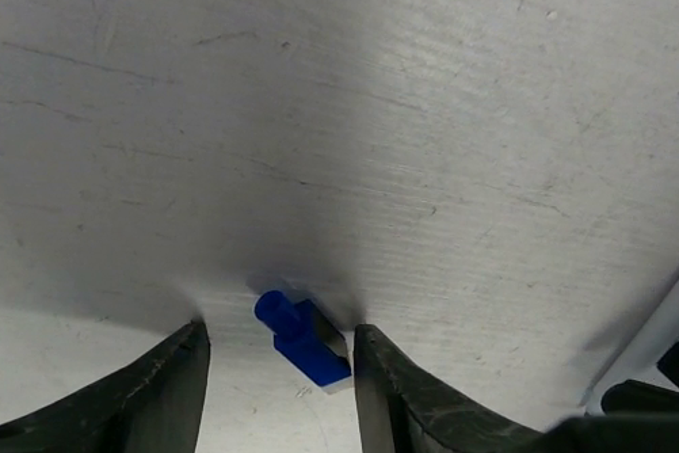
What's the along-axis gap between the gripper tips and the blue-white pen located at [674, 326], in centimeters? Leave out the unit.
1
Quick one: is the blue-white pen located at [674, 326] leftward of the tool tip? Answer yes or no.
no
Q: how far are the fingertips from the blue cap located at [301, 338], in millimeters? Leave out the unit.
15
